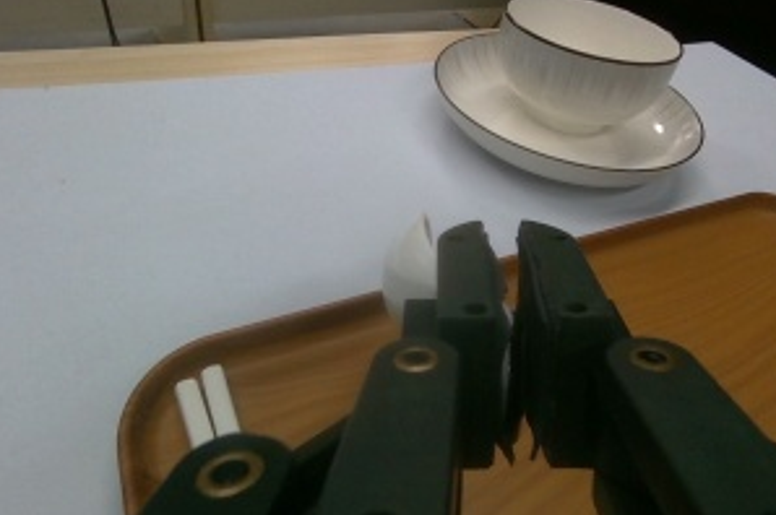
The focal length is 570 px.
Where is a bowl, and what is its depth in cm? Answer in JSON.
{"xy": [592, 58], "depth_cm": 31.1}
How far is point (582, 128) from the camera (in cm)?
36.0
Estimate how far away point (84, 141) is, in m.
0.30
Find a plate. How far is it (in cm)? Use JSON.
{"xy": [470, 61], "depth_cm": 40.7}
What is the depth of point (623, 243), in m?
0.30
